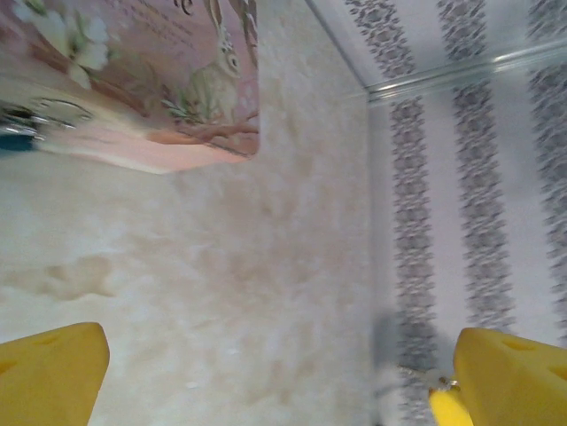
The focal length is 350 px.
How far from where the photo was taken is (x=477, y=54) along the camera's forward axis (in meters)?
0.705

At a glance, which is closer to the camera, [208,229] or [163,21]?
[163,21]

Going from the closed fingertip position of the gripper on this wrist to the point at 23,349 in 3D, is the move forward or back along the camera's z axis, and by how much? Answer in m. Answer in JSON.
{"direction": "back", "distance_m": 0.019}

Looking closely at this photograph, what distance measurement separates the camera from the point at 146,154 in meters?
0.206

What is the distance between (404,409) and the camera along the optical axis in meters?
0.687

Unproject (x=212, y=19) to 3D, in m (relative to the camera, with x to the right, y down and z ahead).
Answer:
(-0.038, -0.113, 0.200)

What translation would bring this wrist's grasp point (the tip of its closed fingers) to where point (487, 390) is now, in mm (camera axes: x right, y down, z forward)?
(48, 7, -13)

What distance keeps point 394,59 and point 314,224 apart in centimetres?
45.7

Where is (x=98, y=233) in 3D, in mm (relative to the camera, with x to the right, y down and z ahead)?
(-114, 11, 221)

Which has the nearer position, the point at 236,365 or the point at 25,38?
the point at 25,38

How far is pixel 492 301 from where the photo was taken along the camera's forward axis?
64.6 cm

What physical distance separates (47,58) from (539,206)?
76.3 centimetres

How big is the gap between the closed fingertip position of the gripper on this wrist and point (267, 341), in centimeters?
29.6

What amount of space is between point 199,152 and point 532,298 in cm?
67.4

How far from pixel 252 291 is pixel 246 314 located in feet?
0.078

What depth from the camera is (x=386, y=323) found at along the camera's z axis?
28.93 inches

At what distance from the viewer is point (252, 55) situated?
0.233 m

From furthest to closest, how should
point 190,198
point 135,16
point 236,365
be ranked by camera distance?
1. point 236,365
2. point 190,198
3. point 135,16

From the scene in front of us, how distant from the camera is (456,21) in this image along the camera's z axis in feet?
2.047

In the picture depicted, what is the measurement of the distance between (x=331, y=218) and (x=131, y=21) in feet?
1.423

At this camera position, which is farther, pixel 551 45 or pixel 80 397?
pixel 551 45

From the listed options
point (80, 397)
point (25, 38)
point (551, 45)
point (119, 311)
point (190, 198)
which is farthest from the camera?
point (551, 45)

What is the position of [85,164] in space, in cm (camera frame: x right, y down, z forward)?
(-12.1, -3.2, 21.7)

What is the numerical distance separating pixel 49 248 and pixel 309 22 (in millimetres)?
498

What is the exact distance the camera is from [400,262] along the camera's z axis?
744 mm

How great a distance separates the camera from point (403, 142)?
791 millimetres

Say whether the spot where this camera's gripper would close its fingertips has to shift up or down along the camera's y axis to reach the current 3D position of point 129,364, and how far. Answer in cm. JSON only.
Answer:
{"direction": "down", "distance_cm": 6.5}
